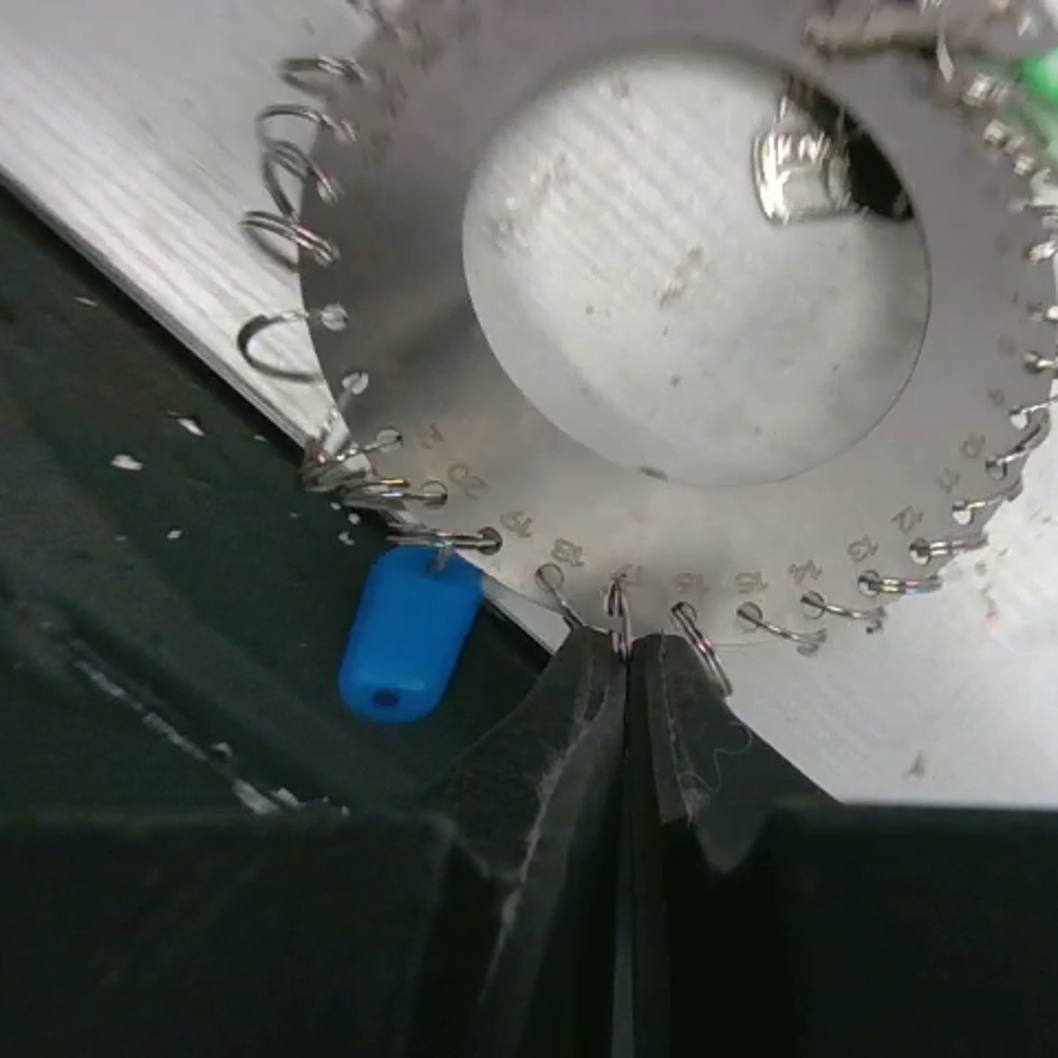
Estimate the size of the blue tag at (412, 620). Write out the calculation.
True size ≈ 3.8 cm
Endpoints: (380, 720), (435, 553)
Apparent size = √((435 - 380)² + (720 - 553)²) = 176 px
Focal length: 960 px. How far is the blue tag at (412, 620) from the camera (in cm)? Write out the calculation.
Distance from the camera = focal length · true size / apparent size = 960 · 3.8 / 176 = 20.7 cm
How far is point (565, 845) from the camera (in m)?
0.073
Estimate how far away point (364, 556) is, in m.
0.203
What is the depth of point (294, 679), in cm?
20.6
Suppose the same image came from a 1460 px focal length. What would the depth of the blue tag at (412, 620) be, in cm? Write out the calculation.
Distance from the camera = focal length · true size / apparent size = 1460 · 3.8 / 176 = 31.5 cm
